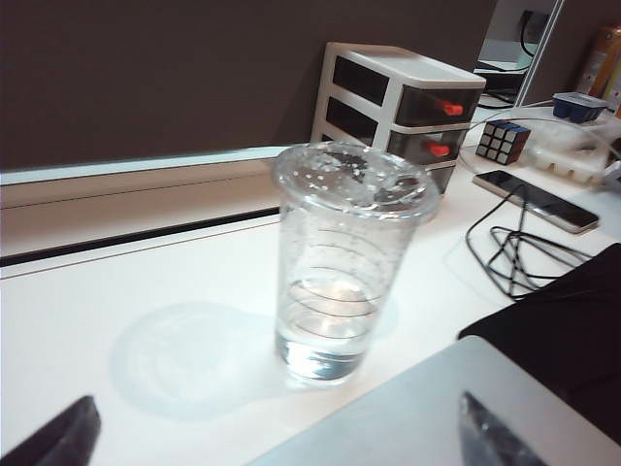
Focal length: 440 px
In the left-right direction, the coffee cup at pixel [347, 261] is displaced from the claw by 2.3 cm to the right.
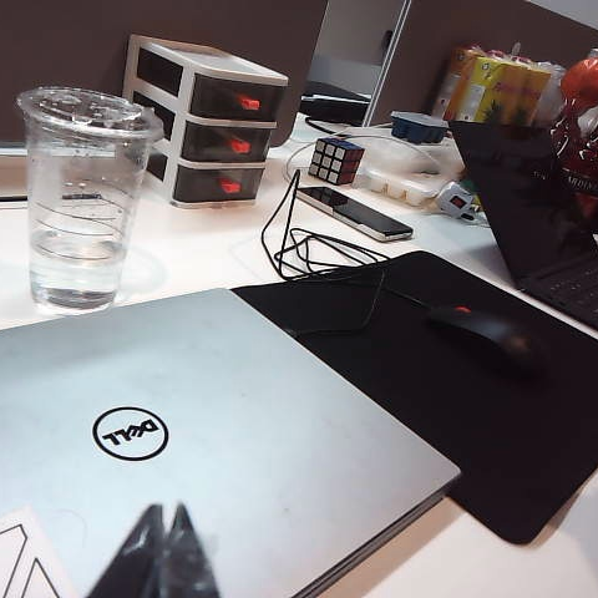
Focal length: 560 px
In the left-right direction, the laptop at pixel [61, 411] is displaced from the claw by 7.8 cm to the left.
